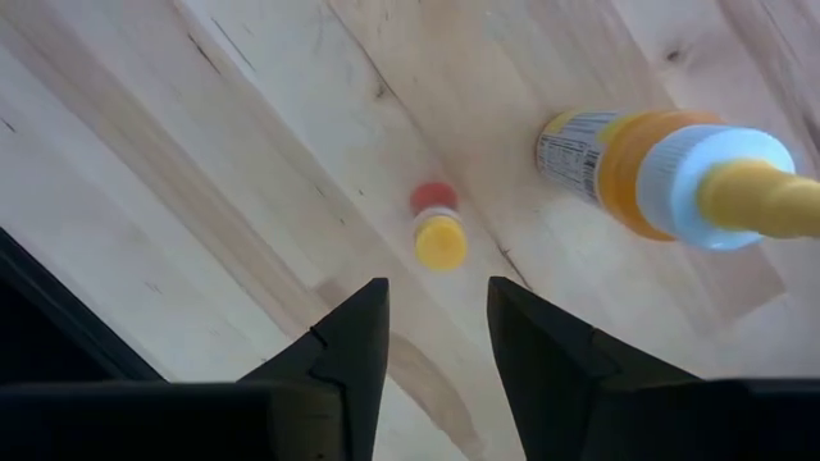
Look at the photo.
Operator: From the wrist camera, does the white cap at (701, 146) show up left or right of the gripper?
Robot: Right
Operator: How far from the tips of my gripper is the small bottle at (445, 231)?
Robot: About 0.025 m
